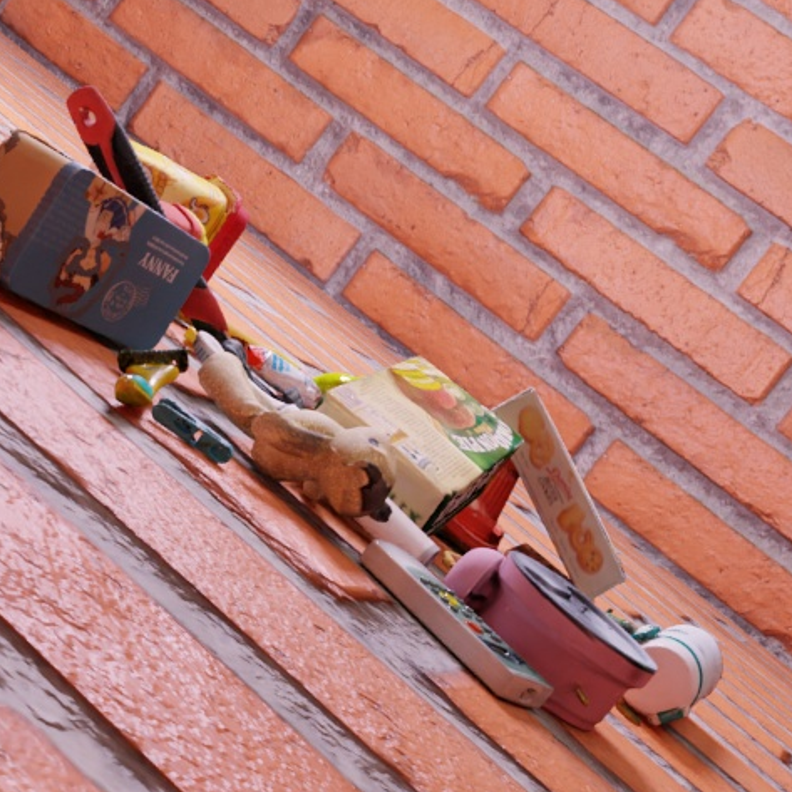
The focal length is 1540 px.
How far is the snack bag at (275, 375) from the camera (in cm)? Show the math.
Edge pixels: (244, 342), (317, 405)
Actual span across the view ≈ 8.4 cm
Span in the image = √((317 − 244)² + (405 − 342)²) = 96 px
Depth = focal length × actual span / span in the image = 1540 × 8.4 / 96 = 134.8 cm
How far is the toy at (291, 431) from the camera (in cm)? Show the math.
Edge pixels: (199, 380), (391, 490)
Actual span across the view ≈ 13.8 cm
Span in the image = √((391 − 199)² + (490 − 380)²) = 221 px
Depth = focal length × actual span / span in the image = 1540 × 13.8 / 221 = 96.2 cm
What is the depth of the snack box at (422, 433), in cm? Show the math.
Edge pixels: (337, 384), (459, 511)
Actual span across the view ≈ 13.1 cm
Span in the image = √((459 − 337)² + (511 − 384)²) = 176 px
Depth = focal length × actual span / span in the image = 1540 × 13.1 / 176 = 114.6 cm
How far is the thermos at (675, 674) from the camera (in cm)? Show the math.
Edge pixels: (669, 626), (669, 723)
Actual span across the view ≈ 7.8 cm
Span in the image = 723 − 626 = 97 px
Depth = focal length × actual span / span in the image = 1540 × 7.8 / 97 = 123.8 cm
